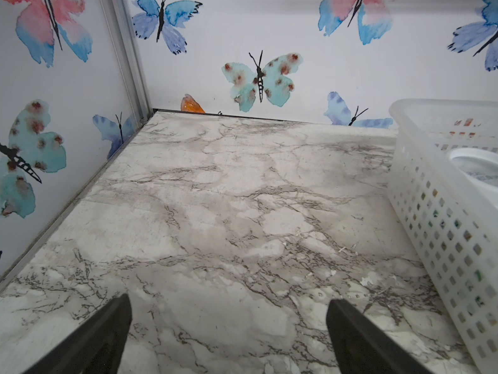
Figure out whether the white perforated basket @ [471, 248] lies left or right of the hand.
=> right
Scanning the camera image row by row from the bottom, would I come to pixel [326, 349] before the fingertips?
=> yes
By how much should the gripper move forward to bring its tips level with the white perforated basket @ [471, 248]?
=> 5.2 cm
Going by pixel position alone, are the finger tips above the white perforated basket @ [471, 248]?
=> no
